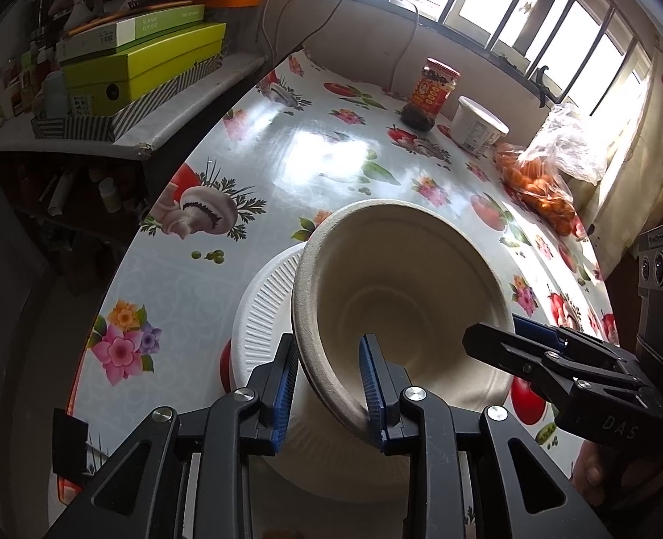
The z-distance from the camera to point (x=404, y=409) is 2.9in.
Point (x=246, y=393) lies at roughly 3.0in from the camera.
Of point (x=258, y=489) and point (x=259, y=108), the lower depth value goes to point (x=258, y=489).
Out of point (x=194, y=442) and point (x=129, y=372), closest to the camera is point (x=194, y=442).
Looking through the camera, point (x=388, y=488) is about 4.4in away.
